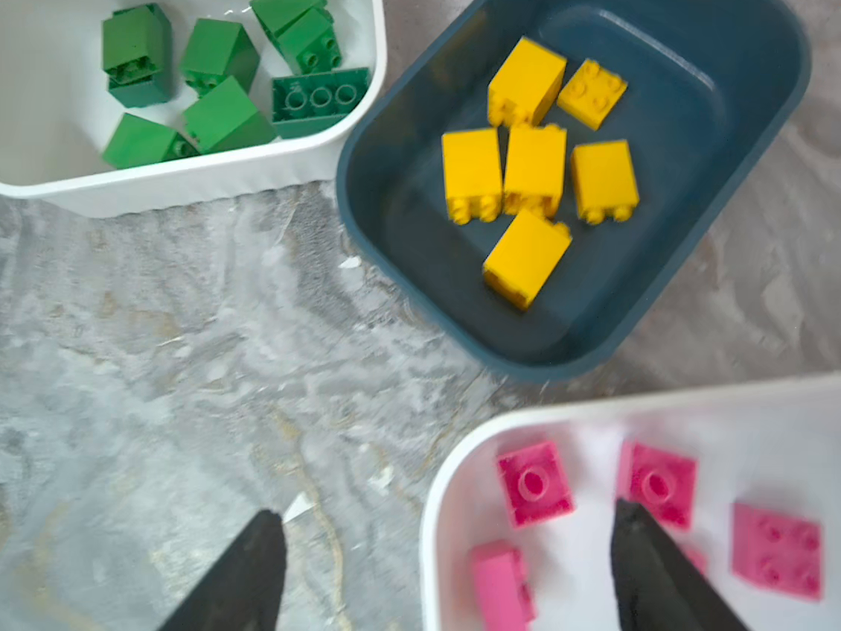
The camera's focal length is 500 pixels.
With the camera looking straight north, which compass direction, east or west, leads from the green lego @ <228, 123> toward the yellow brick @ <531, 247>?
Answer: east
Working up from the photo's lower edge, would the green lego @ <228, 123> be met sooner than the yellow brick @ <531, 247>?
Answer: no
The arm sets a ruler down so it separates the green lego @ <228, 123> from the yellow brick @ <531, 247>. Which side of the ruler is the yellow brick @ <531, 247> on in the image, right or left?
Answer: right
